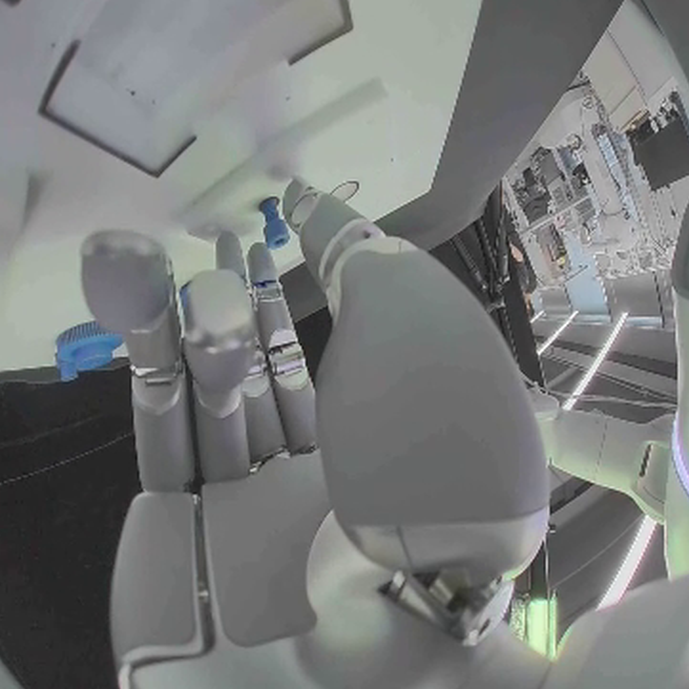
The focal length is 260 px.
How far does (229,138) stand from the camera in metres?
0.078

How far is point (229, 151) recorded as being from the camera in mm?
84

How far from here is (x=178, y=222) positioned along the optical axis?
106mm

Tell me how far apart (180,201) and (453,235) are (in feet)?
2.125

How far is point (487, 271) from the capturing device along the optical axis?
0.645 meters

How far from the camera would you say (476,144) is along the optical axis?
180mm

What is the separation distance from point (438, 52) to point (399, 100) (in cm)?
2.7

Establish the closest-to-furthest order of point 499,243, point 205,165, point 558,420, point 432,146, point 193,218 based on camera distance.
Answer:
point 205,165, point 193,218, point 432,146, point 558,420, point 499,243

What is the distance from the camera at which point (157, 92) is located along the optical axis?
0.037 metres

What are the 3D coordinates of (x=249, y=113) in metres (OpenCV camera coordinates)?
(-0.034, -0.064, 0.072)

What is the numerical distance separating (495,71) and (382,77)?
3.22 inches

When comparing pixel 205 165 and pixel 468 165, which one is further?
pixel 468 165

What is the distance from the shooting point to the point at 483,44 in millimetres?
78

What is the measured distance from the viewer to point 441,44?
0.243 ft

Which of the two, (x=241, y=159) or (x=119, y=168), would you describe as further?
(x=241, y=159)

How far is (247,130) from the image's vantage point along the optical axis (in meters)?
0.078

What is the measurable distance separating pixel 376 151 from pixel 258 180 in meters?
0.072

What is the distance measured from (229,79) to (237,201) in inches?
2.95

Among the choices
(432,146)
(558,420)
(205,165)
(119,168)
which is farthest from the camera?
(558,420)

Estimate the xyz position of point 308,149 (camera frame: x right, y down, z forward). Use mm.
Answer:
(-17, -72, 104)

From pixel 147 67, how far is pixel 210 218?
91mm

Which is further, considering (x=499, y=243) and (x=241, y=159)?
(x=499, y=243)

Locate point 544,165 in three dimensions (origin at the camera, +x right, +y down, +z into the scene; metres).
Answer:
(2.608, -1.719, 2.376)
